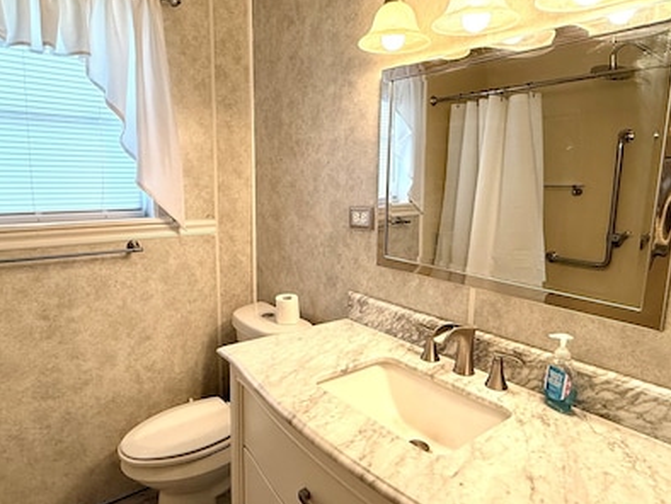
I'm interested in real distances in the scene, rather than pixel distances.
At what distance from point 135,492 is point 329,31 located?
2119 millimetres

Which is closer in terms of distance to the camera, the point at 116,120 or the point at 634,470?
the point at 634,470

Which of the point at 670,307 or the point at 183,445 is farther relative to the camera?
the point at 183,445

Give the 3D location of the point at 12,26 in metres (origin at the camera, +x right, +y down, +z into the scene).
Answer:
(-1.11, -0.77, 1.39)

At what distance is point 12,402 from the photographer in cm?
158

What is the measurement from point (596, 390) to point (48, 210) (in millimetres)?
1876

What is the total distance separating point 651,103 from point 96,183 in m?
1.83

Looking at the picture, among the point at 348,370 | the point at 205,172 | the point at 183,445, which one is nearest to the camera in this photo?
the point at 348,370

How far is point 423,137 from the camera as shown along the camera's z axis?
129 centimetres

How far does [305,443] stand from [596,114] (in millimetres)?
953

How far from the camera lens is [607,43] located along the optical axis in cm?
90

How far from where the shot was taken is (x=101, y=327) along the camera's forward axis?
172cm

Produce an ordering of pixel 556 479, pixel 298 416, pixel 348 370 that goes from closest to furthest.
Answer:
pixel 556 479 < pixel 298 416 < pixel 348 370

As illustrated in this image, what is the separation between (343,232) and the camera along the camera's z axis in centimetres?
159

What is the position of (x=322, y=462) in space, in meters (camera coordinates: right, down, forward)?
(-0.03, 0.42, 0.86)

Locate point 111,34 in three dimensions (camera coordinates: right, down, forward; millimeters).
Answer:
(-849, -820, 1550)

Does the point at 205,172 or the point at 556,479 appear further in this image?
the point at 205,172

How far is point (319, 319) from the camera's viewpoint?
1.74 metres

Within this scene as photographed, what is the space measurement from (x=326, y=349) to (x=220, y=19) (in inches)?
60.1

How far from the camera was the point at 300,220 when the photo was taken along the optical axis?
5.83 feet

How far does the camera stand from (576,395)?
0.98 metres

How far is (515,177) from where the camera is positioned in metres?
1.10

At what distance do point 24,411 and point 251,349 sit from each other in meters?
1.08
